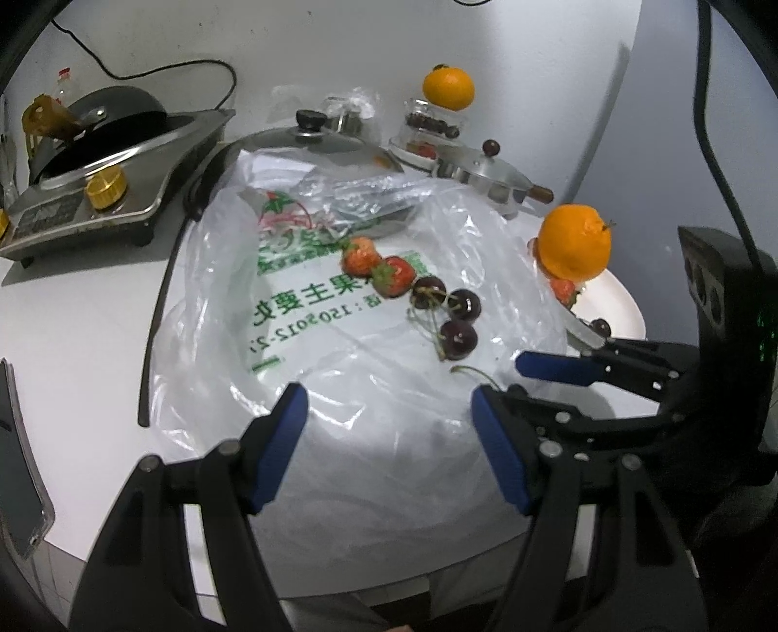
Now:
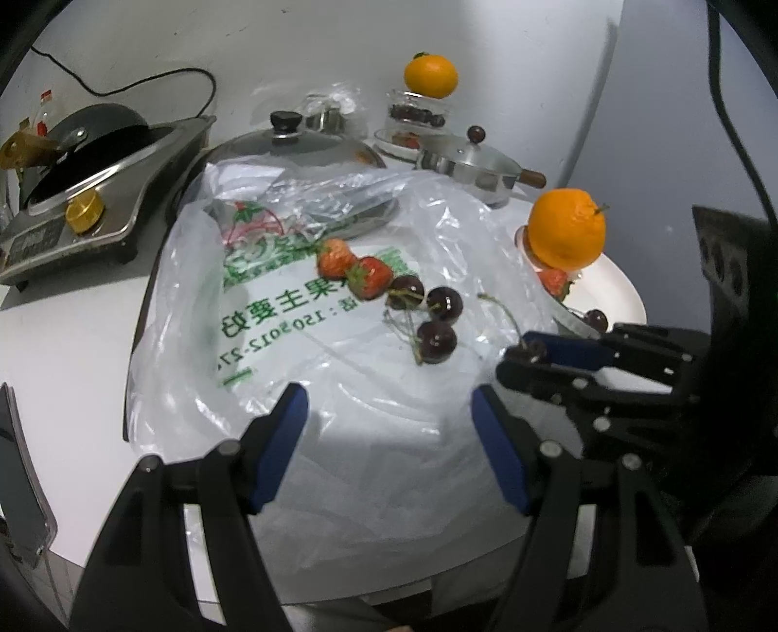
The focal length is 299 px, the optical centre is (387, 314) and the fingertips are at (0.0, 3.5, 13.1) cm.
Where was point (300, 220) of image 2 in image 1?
[327, 217]
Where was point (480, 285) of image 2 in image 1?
[496, 290]
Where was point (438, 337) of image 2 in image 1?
[461, 335]
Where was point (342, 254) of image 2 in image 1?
[369, 252]
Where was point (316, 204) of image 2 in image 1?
[345, 202]
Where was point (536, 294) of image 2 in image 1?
[549, 301]
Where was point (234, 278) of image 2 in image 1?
[259, 267]
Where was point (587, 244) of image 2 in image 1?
[594, 258]
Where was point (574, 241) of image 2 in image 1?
[583, 255]
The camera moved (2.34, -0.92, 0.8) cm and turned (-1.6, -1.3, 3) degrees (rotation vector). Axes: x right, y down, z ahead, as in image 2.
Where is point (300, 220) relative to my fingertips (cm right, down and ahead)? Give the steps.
Match in image 1: (327, 217)
Lens distortion: too large to triangulate
Depth ≈ 23.9 cm
Right of the camera ≈ -7.4 cm
Down from the camera ≈ -8.0 cm
From the fingertips = (right, down, depth) − fingertips = (-7.4, -8.0, 23.9) − (0.0, 3.5, 13.1) = (-7.4, -11.5, 10.8) cm
If I closed now, would that point be between the fingertips? no
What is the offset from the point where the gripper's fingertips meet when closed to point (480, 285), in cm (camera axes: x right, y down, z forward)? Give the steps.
Match in image 1: (496, 290)
Lens distortion: too large to triangulate
Depth ≈ 23.2 cm
Right of the camera ≈ 7.5 cm
Down from the camera ≈ -2.4 cm
From the fingertips = (right, down, depth) − fingertips = (7.5, -2.4, 23.2) − (0.0, 3.5, 13.1) = (7.5, -5.9, 10.1) cm
If I closed now, would that point be between the fingertips? no
